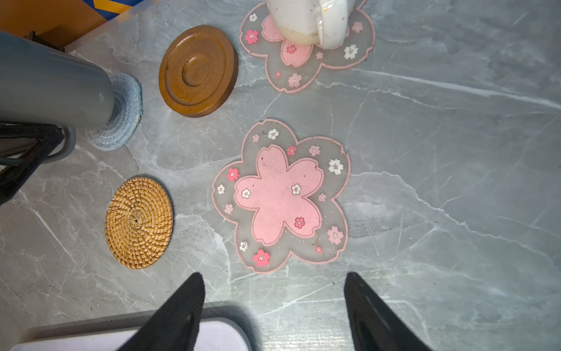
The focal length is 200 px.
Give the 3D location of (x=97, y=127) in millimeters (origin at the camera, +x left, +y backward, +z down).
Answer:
(233, -258, -54)

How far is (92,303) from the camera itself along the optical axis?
0.265m

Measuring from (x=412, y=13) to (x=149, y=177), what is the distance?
1.141 feet

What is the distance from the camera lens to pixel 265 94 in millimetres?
230

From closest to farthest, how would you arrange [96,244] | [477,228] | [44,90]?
1. [477,228]
2. [44,90]
3. [96,244]

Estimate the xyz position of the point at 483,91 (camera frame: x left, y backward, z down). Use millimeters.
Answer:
(-187, -175, -66)

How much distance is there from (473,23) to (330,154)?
6.71 inches

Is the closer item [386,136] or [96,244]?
[386,136]

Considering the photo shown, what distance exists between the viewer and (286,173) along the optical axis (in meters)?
0.212

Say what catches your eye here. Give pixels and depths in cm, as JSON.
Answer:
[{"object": "blue spiral coaster", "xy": [121, 121], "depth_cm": 27.6}]

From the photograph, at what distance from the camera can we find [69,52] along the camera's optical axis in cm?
33.5

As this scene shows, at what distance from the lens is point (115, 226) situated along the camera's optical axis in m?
0.261

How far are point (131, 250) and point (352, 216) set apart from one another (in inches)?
10.62

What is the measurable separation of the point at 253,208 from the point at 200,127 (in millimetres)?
118

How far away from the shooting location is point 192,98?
0.803 feet

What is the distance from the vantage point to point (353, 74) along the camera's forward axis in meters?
0.206

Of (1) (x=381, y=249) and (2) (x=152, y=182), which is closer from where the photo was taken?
(1) (x=381, y=249)

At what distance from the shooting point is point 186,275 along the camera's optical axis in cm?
23.3
